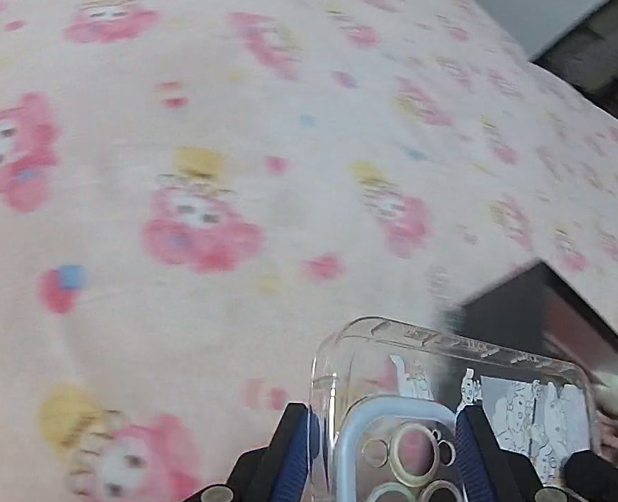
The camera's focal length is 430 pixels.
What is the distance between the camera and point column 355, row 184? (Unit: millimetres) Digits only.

395

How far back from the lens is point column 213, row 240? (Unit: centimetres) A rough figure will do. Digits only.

29

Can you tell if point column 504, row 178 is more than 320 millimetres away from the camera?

Yes

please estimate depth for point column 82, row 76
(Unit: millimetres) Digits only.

283

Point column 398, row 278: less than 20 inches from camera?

Yes

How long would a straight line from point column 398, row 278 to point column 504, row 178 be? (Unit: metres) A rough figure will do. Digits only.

0.30

